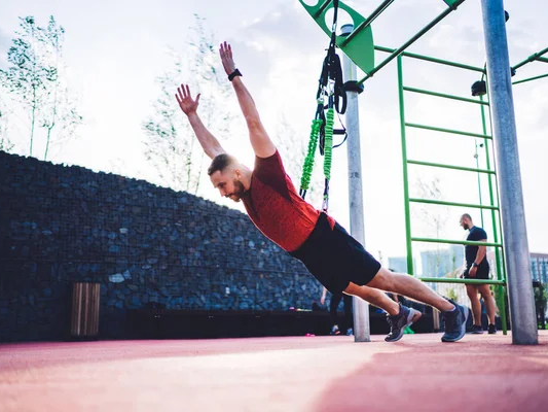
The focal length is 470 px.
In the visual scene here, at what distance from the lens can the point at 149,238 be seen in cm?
910

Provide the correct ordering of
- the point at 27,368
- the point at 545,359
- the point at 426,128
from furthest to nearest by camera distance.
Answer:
the point at 426,128 > the point at 27,368 > the point at 545,359

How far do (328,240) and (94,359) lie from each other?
1.46 m

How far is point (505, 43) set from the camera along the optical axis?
309 centimetres

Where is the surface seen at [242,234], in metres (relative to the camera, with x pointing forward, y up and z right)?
(10.86, -0.65, -0.74)

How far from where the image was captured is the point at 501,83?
305 centimetres

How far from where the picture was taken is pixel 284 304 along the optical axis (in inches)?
432

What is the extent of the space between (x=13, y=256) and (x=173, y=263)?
9.32 ft

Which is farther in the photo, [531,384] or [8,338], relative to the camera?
[8,338]

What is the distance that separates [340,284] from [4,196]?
700 cm

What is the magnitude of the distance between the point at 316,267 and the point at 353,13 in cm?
288

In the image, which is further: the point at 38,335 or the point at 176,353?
the point at 38,335

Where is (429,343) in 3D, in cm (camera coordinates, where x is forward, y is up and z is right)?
(333, -97, 110)

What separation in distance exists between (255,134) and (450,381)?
5.07 feet

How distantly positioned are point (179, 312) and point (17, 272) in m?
2.68

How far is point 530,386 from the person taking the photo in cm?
114

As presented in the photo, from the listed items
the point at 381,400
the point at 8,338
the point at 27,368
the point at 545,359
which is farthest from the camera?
the point at 8,338

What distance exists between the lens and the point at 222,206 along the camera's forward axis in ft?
35.2

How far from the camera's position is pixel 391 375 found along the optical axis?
1.44 metres

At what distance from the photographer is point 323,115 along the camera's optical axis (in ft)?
11.1

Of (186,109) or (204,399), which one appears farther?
(186,109)

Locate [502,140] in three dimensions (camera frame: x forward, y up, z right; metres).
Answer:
(2.97, 0.41, 1.44)

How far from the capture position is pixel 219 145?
126 inches
